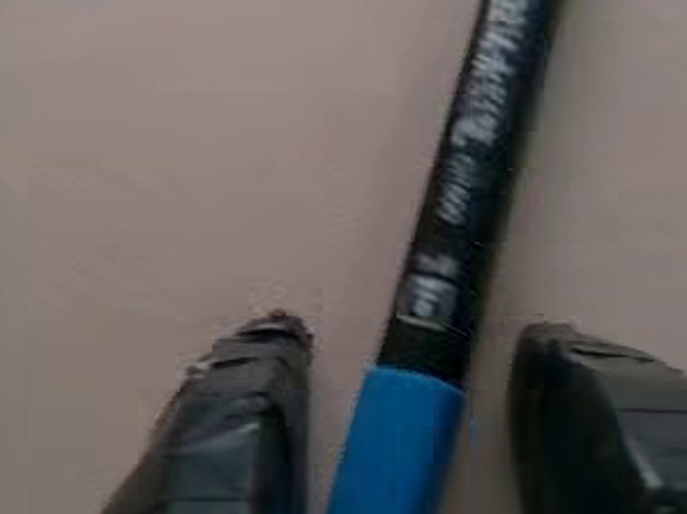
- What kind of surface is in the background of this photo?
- It is a plain, smooth-looking pinkish-beige surface.
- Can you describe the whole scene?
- A black and blue pen or marker with pale printing on its barrel lies on a plain pinkish-beige surface. Two dark gripper fingers reach in from the bottom, one on each side of it. The picture is rather blurry.
- The blue pen near (473, 210) from point (639, 17), distance?
- 1.6in
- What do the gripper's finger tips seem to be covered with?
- They seem to be wrapped in a dark, slightly shiny tape or rubber-like material.
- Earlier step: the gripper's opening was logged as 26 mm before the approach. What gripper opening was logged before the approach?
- The logged gripper opening was 26 mm.
- Compute the depth of point (448, 236) in camera coordinates.
- 3.8in
